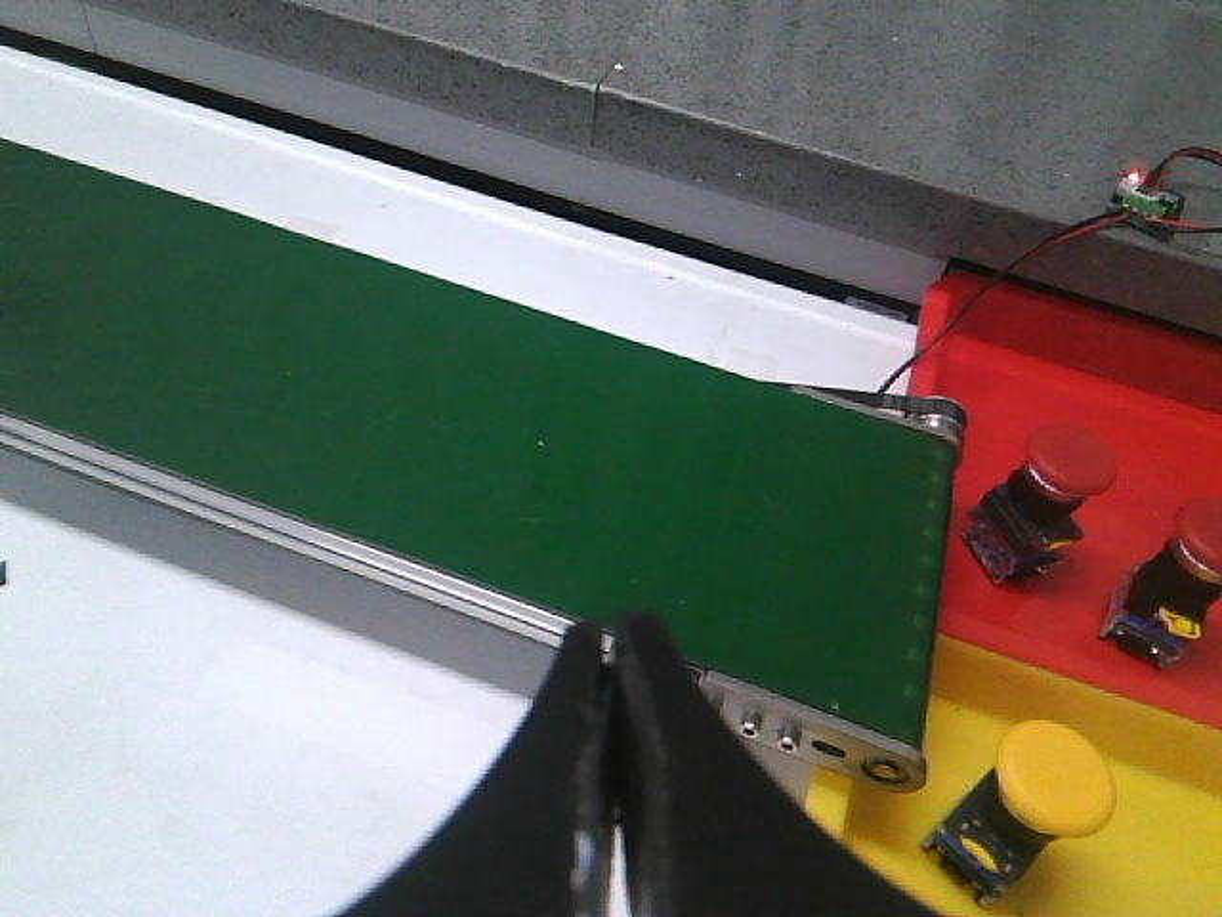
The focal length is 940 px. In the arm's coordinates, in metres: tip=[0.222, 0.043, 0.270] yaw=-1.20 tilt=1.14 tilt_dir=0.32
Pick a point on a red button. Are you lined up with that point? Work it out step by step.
Red button: at (1072, 459)
Spot straight below the gripper: below the picture
Offset right in the picture ≈ 0.213 m
Offset up in the picture ≈ 0.216 m
Picture right, in the arm's axes = (cos(yaw), sin(yaw)) = (cos(-1.20), sin(-1.20)) = (0.362, -0.932)
Picture up, in the arm's axes = (-sin(yaw), cos(yaw)) = (0.932, 0.362)
Move = offset right · picture right + offset up · picture up = 0.213 · (0.362, -0.932) + 0.216 · (0.932, 0.362) = (0.278, -0.120) m
New position = tip + move = (0.222, 0.043) + (0.278, -0.120) = (0.500, -0.077) m
Distance to move = √(0.278² + (-0.120)²) = 0.303 m
Lined up (within 0.02 m)? 0.303 ≥ 0.02, so no
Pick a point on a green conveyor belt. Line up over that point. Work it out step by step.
Green conveyor belt: at (569, 467)
Spot straight below the gripper: below the picture
Offset right in the picture ≈ 0.001 m
Offset up in the picture ≈ 0.200 m
Picture right, in the arm's axes = (cos(yaw), sin(yaw)) = (cos(-1.20), sin(-1.20)) = (0.362, -0.932)
Picture up, in the arm's axes = (-sin(yaw), cos(yaw)) = (0.932, 0.362)
Move = offset right · picture right + offset up · picture up = 0.001 · (0.362, -0.932) + 0.200 · (0.932, 0.362) = (0.187, 0.071) m
New position = tip + move = (0.222, 0.043) + (0.187, 0.071) = (0.409, 0.114) m
Distance to move = √(0.187² + 0.071²) = 0.200 m
Lined up before the move (within 0.02 m)? 0.200 ≥ 0.02, so no
